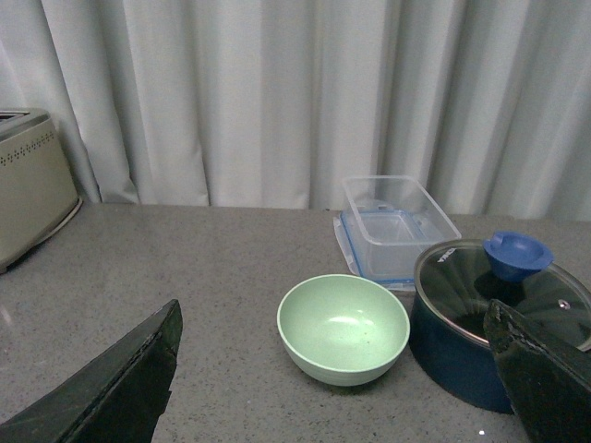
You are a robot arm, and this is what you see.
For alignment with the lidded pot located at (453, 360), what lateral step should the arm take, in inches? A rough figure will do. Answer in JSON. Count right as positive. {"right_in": 6}
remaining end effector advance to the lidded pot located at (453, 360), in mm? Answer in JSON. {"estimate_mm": 165}
